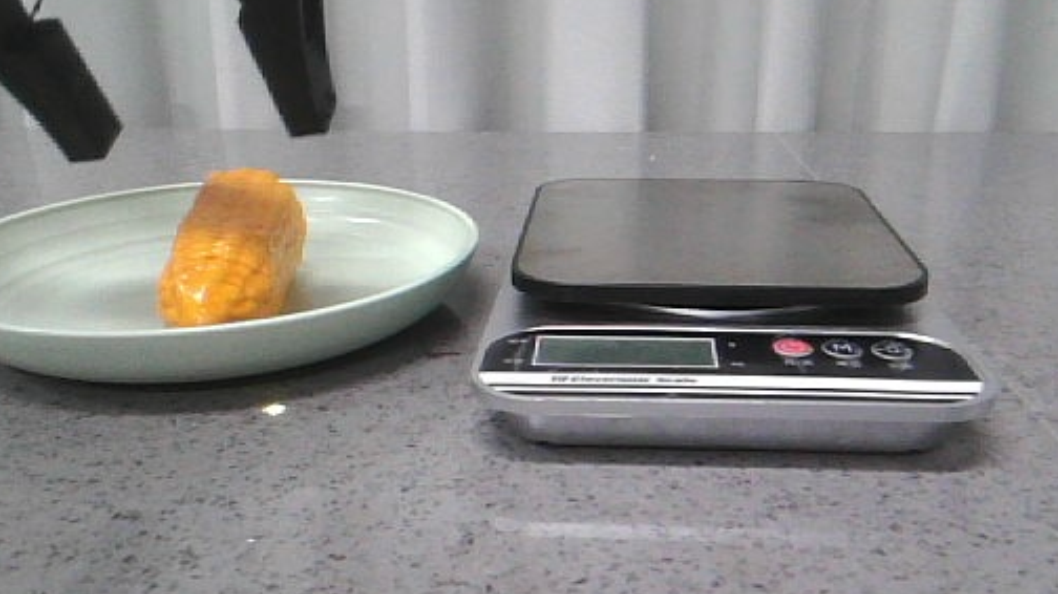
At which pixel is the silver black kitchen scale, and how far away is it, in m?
(689, 303), 0.323 m
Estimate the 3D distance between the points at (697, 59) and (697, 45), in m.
0.011
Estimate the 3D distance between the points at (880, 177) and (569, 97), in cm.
26.8
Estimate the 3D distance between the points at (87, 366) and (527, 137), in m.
0.575
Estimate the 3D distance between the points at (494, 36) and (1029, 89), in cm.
42.5
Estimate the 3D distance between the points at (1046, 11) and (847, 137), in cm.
17.8
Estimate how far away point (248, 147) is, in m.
0.769
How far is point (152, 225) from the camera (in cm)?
46.6
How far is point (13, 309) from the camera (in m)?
0.396
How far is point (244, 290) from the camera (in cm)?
32.6
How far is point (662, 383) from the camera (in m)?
0.288
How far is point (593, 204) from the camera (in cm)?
78.0
